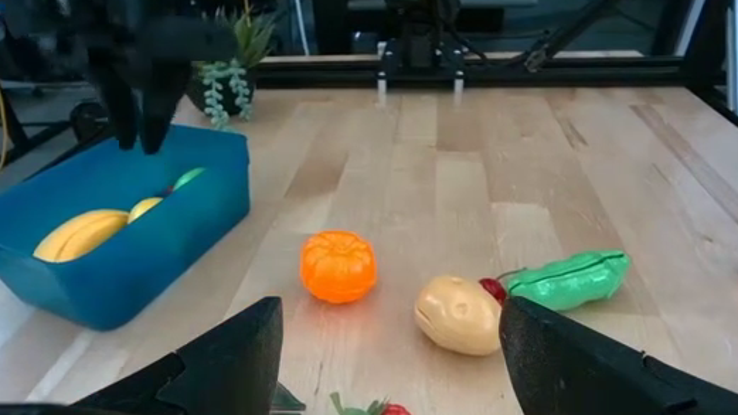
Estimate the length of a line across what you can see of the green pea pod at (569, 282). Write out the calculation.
True span ≈ 2.9 cm
Edge pixels: (563, 261), (577, 307)
Apparent span = √((577 - 563)² + (307 - 261)²) = 48 px
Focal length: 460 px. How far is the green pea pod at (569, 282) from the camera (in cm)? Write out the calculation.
Distance from the camera = focal length × true span / apparent span = 460 × 2.9 / 48 = 27.8 cm
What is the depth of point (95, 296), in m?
0.282
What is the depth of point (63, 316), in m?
0.313
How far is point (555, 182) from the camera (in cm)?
42.6
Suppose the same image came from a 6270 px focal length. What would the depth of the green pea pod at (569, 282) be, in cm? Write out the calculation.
Distance from the camera = focal length × true span / apparent span = 6270 × 2.9 / 48 = 378.8 cm
